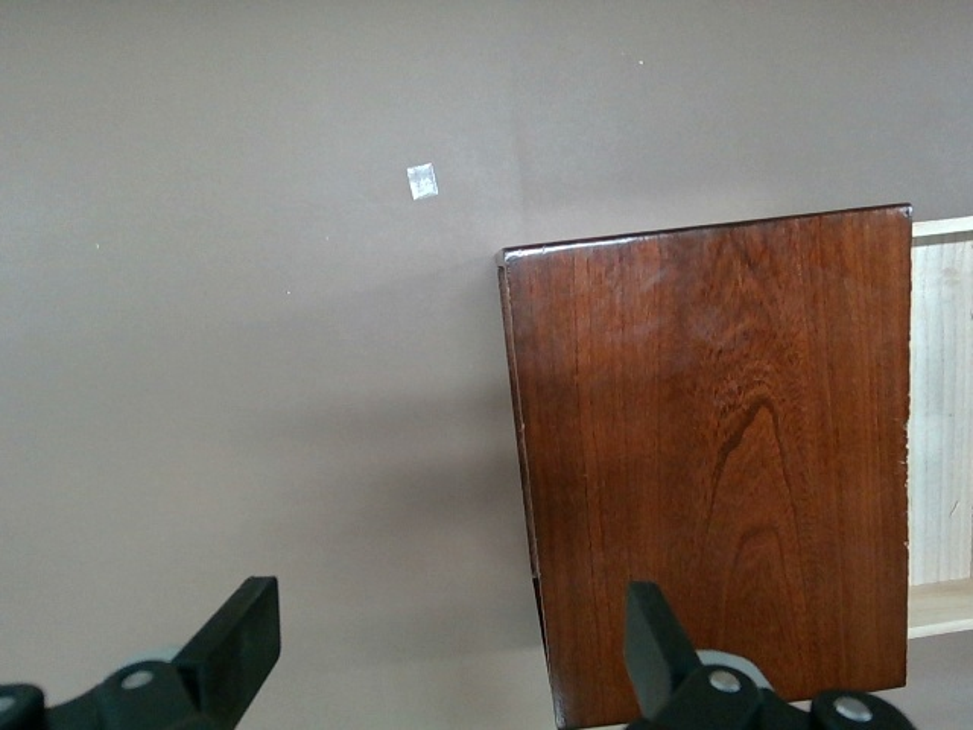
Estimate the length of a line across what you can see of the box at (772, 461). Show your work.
Real size ≈ 25.7 cm
Edges: (523, 490), (907, 446)
Apparent size = √((907 - 523)² + (490 - 446)²) = 387 px
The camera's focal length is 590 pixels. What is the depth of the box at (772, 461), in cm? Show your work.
Depth = focal length · real size / apparent size = 590 · 25.7 / 387 = 39.2 cm
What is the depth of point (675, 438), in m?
0.38
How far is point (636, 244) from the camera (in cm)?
35.9
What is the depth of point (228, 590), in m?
0.61
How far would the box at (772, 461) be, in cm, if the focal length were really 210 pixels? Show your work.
Depth = focal length · real size / apparent size = 210 · 25.7 / 387 = 13.9 cm
